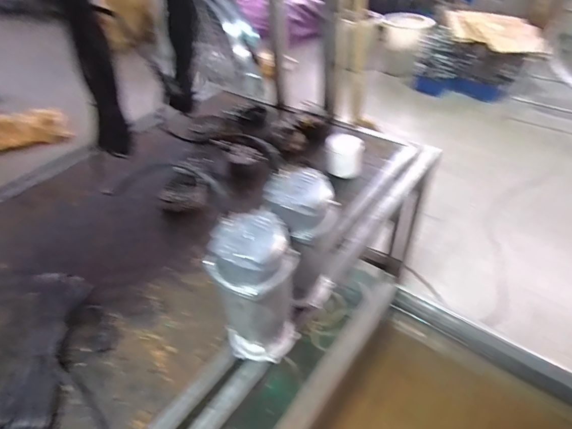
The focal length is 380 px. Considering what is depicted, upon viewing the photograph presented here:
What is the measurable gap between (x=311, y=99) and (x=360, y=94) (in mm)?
190

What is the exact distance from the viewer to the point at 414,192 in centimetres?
151.7

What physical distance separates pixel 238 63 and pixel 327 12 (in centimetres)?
125.2

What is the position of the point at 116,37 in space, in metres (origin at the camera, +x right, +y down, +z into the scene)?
(-0.289, -0.303, 0.666)

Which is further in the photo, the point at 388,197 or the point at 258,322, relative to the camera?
the point at 388,197

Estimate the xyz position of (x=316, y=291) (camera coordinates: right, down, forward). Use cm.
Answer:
(7.3, 17.7, 87.9)

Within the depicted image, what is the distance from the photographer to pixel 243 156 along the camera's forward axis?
124.9cm

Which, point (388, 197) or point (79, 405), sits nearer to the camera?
point (79, 405)

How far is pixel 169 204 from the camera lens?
114.4cm

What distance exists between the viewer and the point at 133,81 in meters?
0.742

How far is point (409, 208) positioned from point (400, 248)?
0.628ft

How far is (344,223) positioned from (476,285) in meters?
1.238

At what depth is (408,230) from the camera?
1597 millimetres

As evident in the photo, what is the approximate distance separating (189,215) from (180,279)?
0.268 m

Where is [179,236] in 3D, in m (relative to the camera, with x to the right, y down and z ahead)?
(-0.331, 0.069, 1.212)

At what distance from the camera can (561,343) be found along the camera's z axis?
69.15 inches

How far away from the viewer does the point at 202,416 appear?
27.73 inches

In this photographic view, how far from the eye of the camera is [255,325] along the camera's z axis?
68.7cm

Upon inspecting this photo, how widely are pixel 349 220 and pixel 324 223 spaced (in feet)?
1.210

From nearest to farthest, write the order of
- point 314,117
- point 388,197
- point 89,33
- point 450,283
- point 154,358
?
1. point 89,33
2. point 154,358
3. point 388,197
4. point 314,117
5. point 450,283

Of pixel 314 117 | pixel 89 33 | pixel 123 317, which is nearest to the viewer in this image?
pixel 89 33

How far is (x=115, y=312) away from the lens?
89.2 cm

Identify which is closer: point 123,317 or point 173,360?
point 173,360
